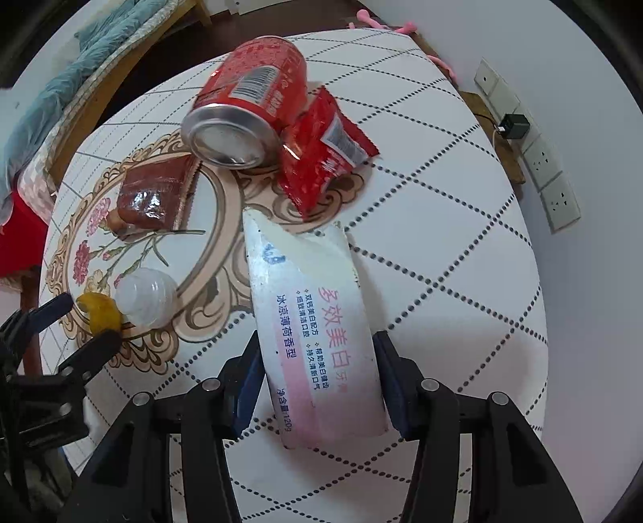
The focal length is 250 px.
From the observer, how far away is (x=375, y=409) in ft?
0.296

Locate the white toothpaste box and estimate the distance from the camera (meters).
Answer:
[317,322], 0.097 meters

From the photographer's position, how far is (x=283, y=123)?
0.121 m

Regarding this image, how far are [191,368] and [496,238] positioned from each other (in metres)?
0.210

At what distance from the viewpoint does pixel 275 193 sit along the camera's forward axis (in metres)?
0.151

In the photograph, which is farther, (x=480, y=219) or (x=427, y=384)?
(x=480, y=219)

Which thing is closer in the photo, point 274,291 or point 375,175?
point 274,291

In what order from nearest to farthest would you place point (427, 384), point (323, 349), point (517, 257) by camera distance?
point (427, 384) → point (323, 349) → point (517, 257)

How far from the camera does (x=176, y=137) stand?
0.180 m

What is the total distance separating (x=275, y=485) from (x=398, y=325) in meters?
0.128

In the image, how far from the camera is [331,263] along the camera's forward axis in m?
0.106

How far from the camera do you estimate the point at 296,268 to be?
0.334 feet

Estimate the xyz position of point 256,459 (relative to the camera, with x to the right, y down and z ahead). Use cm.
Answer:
(-3.8, 11.4, 11.8)

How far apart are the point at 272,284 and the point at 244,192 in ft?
0.279

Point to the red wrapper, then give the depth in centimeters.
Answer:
[325,157], 11.7 centimeters

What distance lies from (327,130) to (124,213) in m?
0.170

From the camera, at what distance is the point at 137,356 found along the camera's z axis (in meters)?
0.142

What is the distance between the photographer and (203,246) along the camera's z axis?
15.0 cm

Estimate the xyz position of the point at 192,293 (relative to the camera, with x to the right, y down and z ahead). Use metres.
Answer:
(-0.082, 0.012, 0.145)
